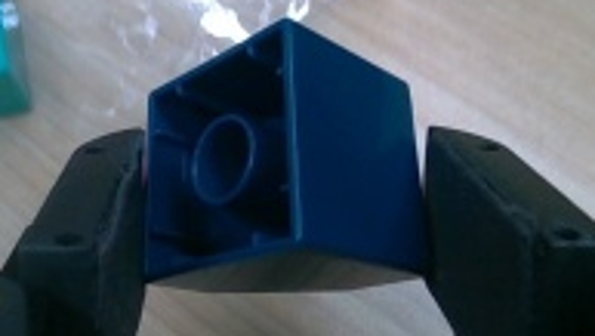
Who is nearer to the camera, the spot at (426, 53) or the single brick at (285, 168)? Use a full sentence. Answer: In the depth comparison of the spot at (426, 53) and the single brick at (285, 168), the closer one is the single brick at (285, 168).
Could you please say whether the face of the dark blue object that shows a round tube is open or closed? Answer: It is open.
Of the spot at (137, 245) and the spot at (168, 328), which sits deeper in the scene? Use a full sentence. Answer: Of the spot at (137, 245) and the spot at (168, 328), the one farther from the camera is the spot at (168, 328).
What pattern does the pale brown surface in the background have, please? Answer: A wood grain pattern.
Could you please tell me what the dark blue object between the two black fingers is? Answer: It is a toy building brick.
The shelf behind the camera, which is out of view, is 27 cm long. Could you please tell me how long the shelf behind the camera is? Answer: The shelf behind the camera is 27 cm long.
